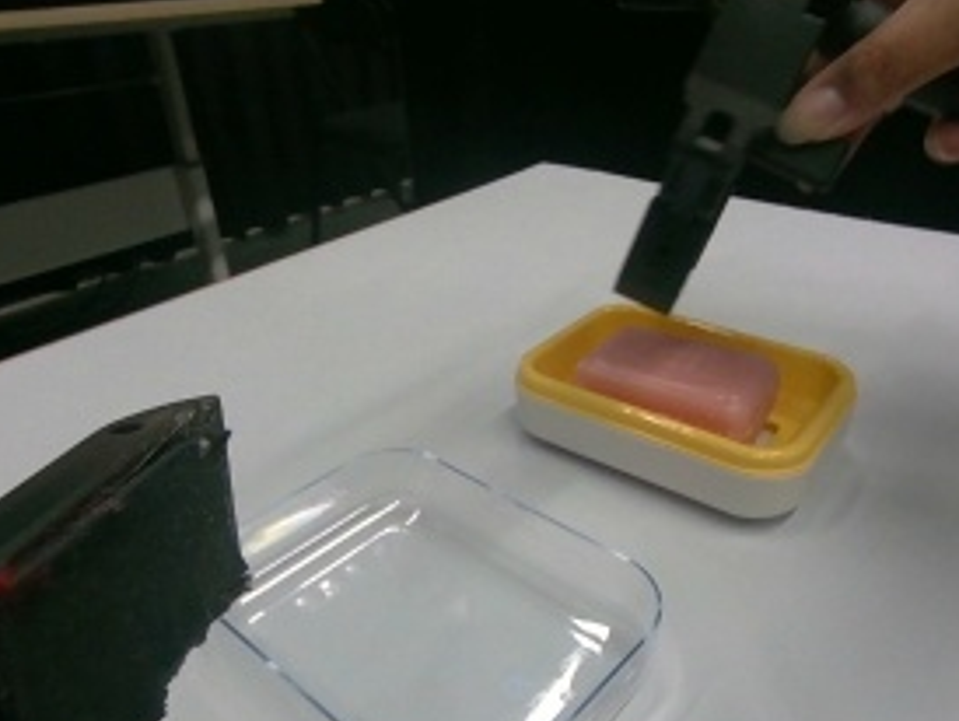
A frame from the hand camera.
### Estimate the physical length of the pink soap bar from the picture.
77 mm

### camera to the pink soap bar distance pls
304 mm

